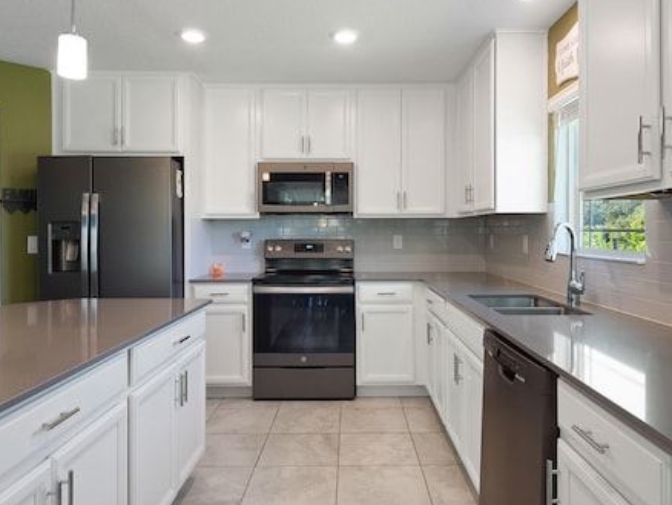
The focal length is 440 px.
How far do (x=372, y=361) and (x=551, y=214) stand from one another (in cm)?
162

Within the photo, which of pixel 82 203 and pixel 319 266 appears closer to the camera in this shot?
pixel 82 203

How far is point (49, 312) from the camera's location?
75.3 inches

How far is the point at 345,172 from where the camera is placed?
3372 millimetres

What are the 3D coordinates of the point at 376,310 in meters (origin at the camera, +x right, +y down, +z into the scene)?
(0.30, 0.42, 3.32)

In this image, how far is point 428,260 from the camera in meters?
3.81

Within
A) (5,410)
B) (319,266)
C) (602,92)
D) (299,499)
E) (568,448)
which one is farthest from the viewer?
(319,266)

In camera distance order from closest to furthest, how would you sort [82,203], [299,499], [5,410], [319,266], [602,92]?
[5,410]
[602,92]
[299,499]
[82,203]
[319,266]

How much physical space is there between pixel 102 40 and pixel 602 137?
107 inches

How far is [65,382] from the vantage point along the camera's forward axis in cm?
119

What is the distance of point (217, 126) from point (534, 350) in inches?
114

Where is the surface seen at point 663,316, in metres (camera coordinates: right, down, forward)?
(1.20, 0.23, 1.66)

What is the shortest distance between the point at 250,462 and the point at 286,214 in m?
1.78

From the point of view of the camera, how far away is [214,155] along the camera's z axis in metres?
3.43

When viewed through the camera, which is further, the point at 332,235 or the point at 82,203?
the point at 332,235

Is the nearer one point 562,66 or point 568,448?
point 568,448

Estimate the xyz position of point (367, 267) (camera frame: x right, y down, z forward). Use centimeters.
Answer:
(27, 12, 380)

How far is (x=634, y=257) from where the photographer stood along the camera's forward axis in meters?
1.82

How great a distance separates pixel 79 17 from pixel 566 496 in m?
2.95

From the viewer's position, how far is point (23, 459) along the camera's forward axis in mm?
1046

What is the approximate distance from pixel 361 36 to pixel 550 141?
1.25 m

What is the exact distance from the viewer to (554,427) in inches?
49.4

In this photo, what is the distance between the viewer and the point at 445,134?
11.3 feet
